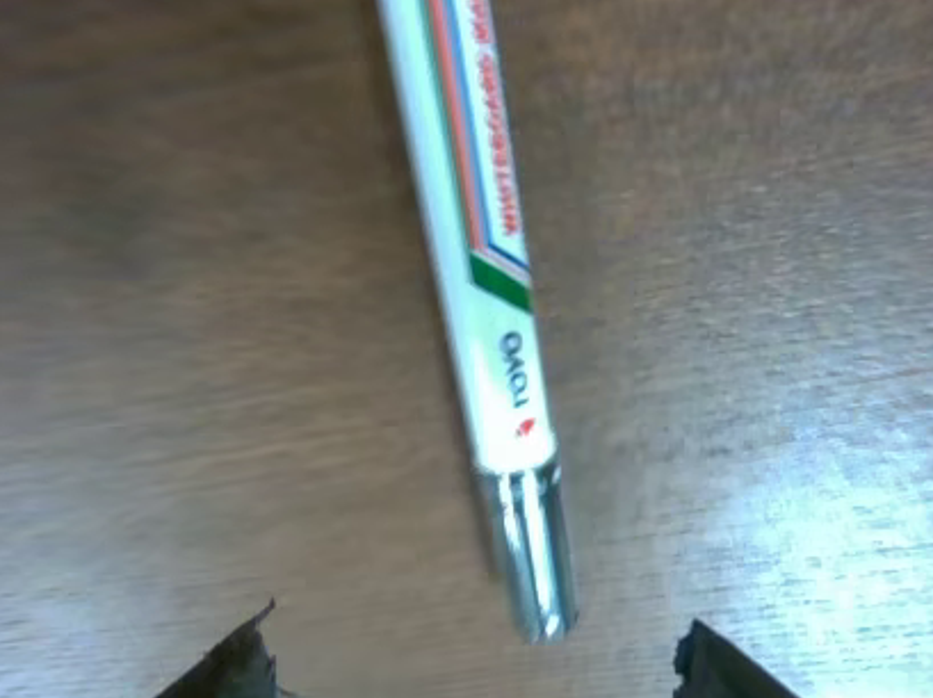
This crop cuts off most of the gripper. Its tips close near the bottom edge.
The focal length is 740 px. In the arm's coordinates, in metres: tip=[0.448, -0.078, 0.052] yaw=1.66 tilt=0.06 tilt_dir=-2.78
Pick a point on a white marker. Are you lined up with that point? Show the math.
White marker: at (521, 502)
Where the gripper would land: (486, 490)
Gap right in the picture ≈ 0.007 m
Gap up in the picture ≈ -0.003 m
Picture right, in the arm's axes = (cos(yaw), sin(yaw)) = (cos(1.66), sin(1.66)) = (-0.089, 0.996)
Picture up, in the arm's axes = (-sin(yaw), cos(yaw)) = (-0.996, -0.089)
Move = gap right × picture right + gap up × picture up = 0.007 × (-0.089, 0.996) + (-0.003) × (-0.996, -0.089) = (0.002, 0.007) m
New position = tip + move = (0.448, -0.078) + (0.002, 0.007) = (0.450, -0.071) m
Length of the move = √(0.002² + 0.007²) = 0.007 m
Lined up (within 0.02 m)? 0.007 < 0.02, so yes
